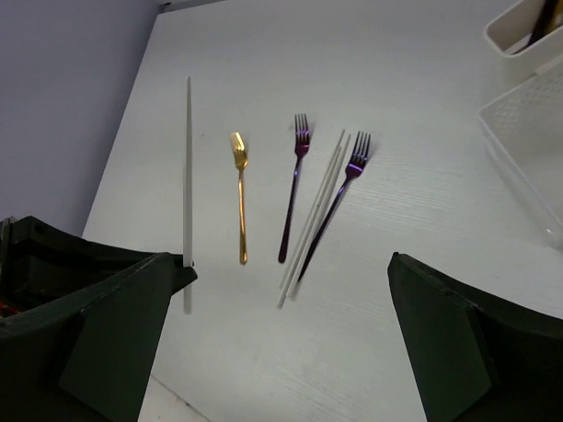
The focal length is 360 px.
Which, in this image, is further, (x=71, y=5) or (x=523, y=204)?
(x=71, y=5)

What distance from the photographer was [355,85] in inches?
19.83

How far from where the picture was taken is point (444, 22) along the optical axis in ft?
1.489

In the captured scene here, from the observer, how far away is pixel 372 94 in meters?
0.487

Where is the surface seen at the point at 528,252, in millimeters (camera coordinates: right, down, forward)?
(241, 40, 352)

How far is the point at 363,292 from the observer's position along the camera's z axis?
1.414ft

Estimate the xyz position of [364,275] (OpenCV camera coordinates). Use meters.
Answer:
(0.100, 0.077, 0.435)

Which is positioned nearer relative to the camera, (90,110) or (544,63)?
(544,63)

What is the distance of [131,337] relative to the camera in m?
0.108

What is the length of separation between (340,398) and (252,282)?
0.189 metres

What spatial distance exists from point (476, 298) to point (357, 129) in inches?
16.52

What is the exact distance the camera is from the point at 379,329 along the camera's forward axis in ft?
1.349

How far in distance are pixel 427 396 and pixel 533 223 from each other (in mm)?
324

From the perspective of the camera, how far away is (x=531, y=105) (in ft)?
1.079

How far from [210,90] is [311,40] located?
0.702ft

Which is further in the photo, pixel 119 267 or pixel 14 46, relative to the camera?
pixel 14 46

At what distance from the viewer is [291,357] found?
461 millimetres

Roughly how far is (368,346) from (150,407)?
1.243 ft

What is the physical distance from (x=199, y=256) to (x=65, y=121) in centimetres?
45.2

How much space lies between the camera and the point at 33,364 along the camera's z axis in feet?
0.218

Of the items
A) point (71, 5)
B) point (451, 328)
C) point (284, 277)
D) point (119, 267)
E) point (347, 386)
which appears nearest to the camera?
point (451, 328)

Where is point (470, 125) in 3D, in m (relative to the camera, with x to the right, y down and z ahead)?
(0.214, -0.097, 0.409)

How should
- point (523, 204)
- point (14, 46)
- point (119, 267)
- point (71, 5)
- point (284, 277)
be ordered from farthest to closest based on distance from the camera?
point (71, 5)
point (14, 46)
point (284, 277)
point (523, 204)
point (119, 267)
